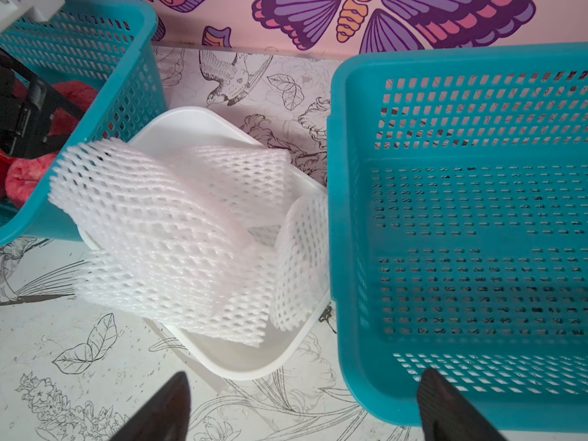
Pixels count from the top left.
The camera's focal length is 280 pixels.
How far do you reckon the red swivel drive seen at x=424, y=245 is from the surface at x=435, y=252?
No red swivel drive in view
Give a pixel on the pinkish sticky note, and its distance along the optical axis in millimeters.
Not found
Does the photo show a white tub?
Yes
